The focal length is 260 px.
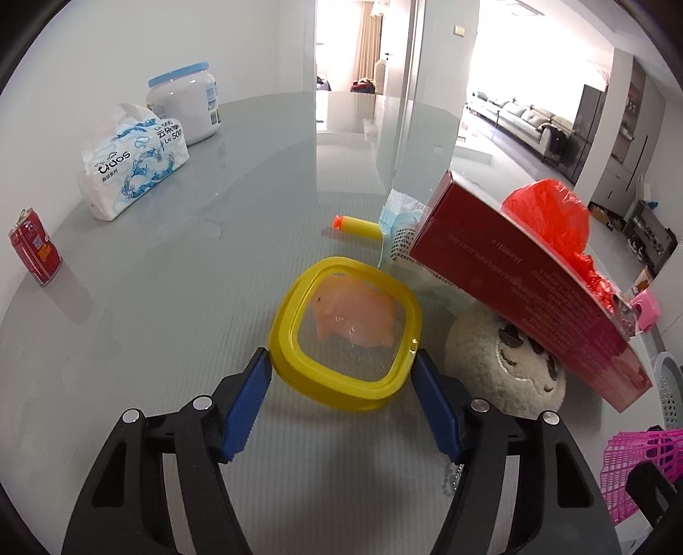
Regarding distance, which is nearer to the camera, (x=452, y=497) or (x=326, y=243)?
(x=452, y=497)

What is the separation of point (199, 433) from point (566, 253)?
252 mm

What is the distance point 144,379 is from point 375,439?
14.2 cm

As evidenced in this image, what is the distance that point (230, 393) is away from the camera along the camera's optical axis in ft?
0.263

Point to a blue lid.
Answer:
(179,74)

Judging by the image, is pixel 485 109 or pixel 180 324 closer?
pixel 180 324

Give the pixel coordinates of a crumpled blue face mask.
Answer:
(399, 222)

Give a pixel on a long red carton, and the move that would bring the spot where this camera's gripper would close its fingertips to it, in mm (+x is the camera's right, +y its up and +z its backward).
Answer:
[525,273], offset (72, 39, 46)

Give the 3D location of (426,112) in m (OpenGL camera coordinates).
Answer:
(0.246, 0.506, -0.614)

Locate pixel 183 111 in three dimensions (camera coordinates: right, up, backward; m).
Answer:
(-0.277, 0.304, -0.317)

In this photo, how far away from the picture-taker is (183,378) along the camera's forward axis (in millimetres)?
127

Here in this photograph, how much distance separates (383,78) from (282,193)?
348.3 cm

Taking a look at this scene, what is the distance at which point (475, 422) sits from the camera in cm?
6.7

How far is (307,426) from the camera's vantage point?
0.118 metres

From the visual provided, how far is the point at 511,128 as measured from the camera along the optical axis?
352.7 centimetres

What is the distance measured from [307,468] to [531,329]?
0.123 meters

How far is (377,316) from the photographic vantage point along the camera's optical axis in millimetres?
125

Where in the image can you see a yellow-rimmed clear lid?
(346,331)

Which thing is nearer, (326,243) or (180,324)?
(180,324)

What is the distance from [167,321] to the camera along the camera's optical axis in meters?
0.151

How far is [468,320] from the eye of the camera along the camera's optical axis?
11.3 cm

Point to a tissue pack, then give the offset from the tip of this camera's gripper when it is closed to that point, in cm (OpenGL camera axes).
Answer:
(136, 167), offset (-26.2, 18.6, -10.0)

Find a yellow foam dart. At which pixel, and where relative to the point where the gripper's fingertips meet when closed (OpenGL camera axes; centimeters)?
(357, 225), offset (1.2, 8.1, -6.9)
